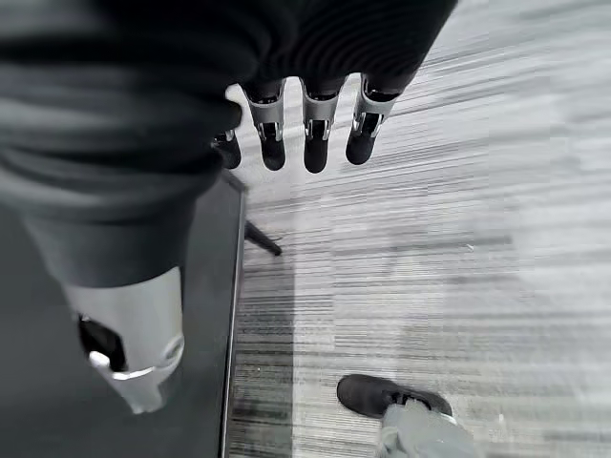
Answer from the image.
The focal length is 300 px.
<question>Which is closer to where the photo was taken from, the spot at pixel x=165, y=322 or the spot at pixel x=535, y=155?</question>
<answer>the spot at pixel x=165, y=322</answer>
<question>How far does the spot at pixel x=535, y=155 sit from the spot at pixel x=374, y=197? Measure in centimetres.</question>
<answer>30.9 cm</answer>
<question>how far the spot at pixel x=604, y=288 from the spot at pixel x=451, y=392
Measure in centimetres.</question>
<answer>30.5 cm</answer>
